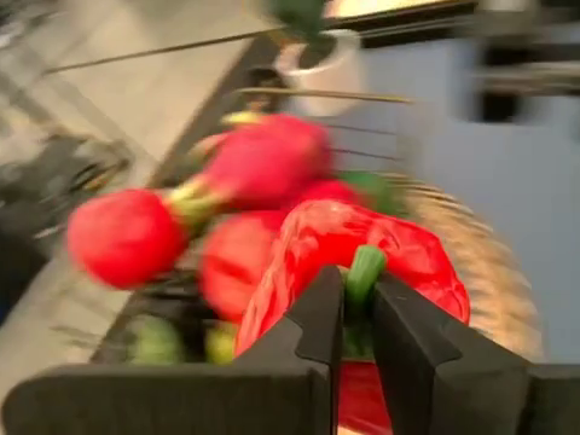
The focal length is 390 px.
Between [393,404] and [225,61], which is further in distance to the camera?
[225,61]

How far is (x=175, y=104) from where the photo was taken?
2.717 meters

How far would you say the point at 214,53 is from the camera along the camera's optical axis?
9.714 feet

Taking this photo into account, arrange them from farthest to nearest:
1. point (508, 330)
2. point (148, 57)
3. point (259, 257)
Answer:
point (148, 57) → point (508, 330) → point (259, 257)

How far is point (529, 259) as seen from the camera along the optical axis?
0.305 metres

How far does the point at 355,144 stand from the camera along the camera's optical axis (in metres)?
0.478

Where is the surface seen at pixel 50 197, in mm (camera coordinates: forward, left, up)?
(2575, 1504, 124)

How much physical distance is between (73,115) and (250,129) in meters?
3.608

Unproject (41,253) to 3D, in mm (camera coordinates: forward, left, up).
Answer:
(2204, 1333, -193)

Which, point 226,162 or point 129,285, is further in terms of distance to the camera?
point 226,162

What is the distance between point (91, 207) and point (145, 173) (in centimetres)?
217.6

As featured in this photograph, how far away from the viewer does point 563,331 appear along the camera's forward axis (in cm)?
26.4

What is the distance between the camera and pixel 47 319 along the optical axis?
1.914 metres

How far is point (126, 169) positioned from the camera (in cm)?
248.2

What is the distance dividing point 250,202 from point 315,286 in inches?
10.05

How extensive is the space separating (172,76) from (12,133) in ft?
4.864

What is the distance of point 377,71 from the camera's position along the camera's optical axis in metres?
0.548
